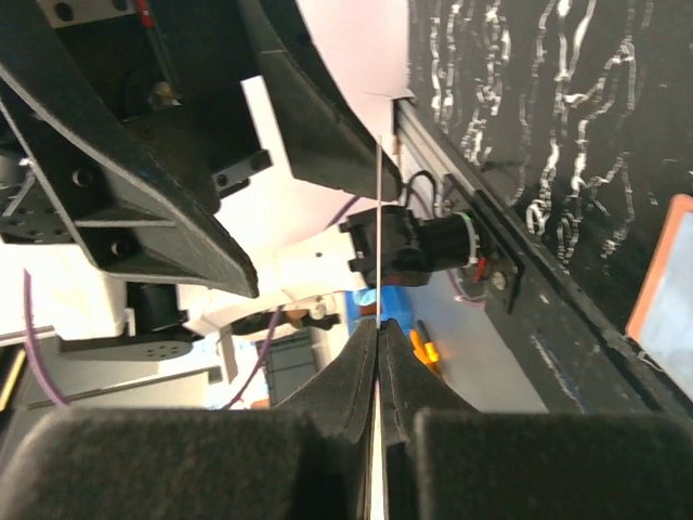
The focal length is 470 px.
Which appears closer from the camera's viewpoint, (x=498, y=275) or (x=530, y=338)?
(x=530, y=338)

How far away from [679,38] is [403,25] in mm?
493

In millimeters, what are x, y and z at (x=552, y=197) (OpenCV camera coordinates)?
(170, -51, 373)

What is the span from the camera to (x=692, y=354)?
245mm

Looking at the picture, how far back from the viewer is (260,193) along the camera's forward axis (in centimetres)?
78.6

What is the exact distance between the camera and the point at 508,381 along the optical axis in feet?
1.715

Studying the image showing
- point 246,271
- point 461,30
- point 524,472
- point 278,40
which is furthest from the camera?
point 461,30

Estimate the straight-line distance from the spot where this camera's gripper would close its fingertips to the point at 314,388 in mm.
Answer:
63

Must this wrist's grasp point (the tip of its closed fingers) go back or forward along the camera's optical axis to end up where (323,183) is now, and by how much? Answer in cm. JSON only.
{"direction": "forward", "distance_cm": 7.5}

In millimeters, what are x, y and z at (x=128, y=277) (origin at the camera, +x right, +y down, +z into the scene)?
(-82, 7, 184)

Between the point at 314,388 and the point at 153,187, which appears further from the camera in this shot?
the point at 153,187

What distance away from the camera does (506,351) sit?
518mm

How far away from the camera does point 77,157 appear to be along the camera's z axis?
0.167 meters

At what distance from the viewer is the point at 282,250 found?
1.678ft

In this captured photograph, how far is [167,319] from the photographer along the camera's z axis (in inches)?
19.67

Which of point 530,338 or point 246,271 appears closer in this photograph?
point 246,271

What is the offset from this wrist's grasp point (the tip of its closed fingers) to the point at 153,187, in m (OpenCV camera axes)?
(-0.070, -0.043, 0.003)

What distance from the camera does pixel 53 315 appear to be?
429 mm

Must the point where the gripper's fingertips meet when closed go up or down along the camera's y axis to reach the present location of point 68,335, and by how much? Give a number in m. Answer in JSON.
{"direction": "down", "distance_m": 0.050}

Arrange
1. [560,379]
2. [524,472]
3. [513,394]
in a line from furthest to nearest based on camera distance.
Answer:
[513,394], [560,379], [524,472]

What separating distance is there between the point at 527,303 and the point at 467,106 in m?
0.221

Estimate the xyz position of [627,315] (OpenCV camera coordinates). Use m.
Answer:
(0.194, 0.038, 0.307)

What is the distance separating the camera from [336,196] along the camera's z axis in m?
0.829

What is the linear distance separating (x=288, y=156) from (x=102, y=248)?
0.303 feet

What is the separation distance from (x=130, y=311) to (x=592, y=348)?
438mm

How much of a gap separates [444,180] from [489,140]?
141 mm

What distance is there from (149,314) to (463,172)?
0.380 meters
